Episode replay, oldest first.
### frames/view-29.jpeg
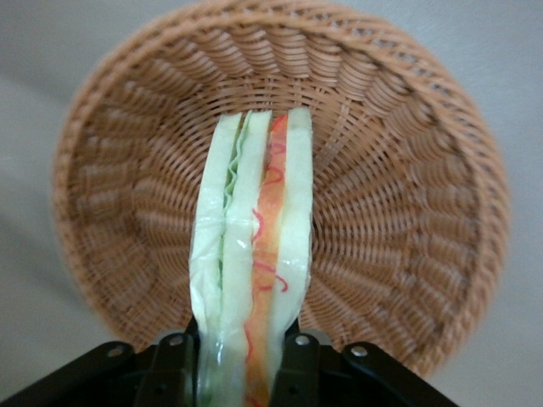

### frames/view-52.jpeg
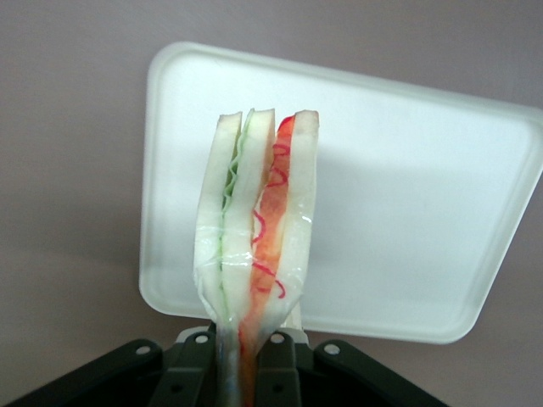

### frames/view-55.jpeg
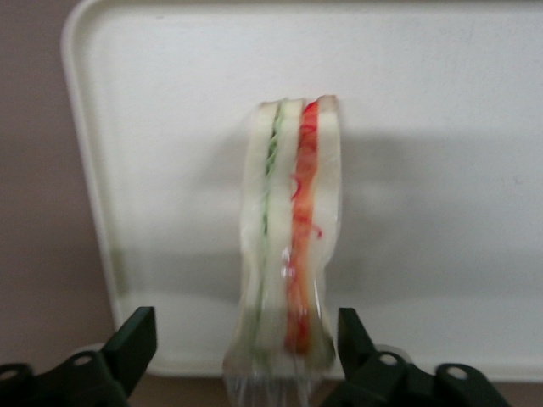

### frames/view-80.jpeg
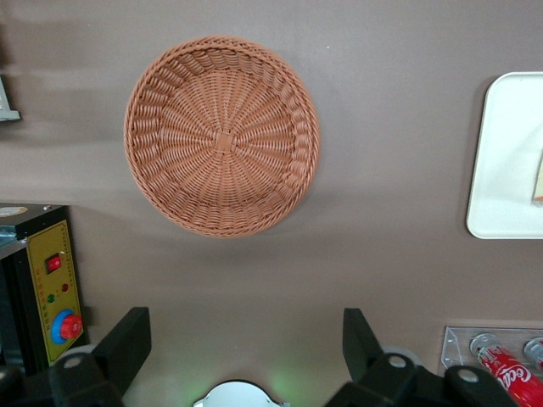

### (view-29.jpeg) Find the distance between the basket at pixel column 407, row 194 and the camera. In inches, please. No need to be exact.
9

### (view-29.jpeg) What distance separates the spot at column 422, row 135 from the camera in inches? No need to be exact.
8

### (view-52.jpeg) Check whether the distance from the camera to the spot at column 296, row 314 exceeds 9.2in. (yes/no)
no

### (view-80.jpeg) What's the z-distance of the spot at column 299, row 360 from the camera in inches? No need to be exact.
26

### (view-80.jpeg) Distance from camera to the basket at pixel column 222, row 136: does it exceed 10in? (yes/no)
yes

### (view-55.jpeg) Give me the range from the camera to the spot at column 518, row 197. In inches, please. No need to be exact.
8

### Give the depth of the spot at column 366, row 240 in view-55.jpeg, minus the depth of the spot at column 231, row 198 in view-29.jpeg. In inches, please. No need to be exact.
3

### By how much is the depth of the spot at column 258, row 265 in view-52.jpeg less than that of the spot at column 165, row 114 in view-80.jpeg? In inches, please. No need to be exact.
16

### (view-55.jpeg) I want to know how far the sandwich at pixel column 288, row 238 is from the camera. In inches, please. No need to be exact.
6

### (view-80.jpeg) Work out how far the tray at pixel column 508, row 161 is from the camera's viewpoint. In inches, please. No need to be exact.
21

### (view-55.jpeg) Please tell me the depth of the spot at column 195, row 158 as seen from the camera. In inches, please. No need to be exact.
8

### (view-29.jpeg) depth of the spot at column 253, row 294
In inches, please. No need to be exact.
5

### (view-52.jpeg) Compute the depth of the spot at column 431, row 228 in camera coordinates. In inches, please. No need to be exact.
14

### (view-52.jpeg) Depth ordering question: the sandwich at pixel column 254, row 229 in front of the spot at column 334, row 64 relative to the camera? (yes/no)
yes

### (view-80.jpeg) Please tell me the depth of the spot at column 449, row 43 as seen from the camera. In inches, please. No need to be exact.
19

